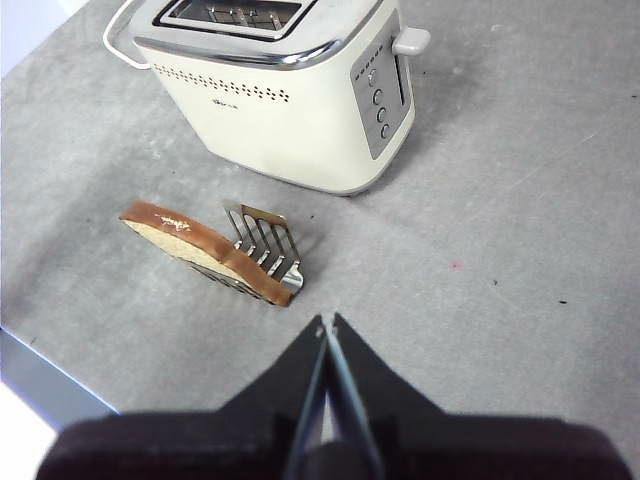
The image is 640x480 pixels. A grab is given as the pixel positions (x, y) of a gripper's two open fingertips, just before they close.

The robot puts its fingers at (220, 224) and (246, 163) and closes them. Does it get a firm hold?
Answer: No

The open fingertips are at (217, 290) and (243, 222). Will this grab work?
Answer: Yes

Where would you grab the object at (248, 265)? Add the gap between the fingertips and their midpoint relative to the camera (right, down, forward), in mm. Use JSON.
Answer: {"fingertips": [[174, 266], [196, 216]], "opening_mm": 45, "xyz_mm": [-109, 2, 346]}

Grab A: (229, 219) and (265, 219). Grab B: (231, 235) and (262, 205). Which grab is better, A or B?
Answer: B

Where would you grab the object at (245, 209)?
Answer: [[241, 239], [266, 209]]

